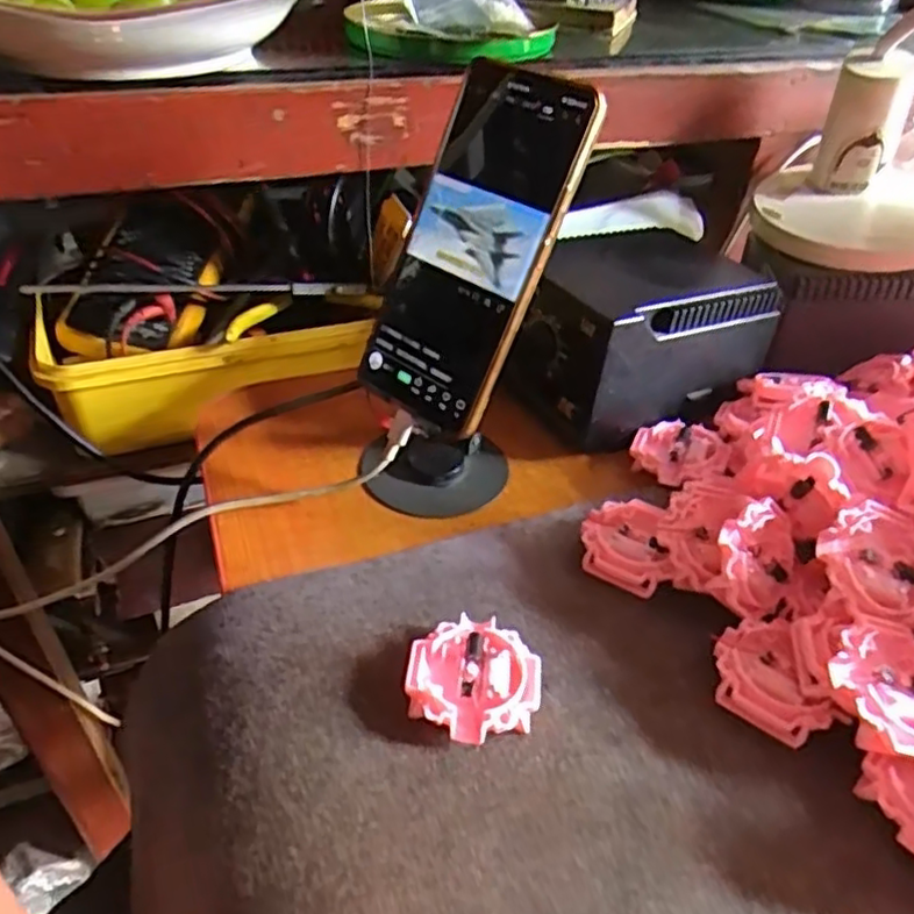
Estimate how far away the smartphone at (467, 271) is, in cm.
35.8
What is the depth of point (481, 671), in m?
0.297
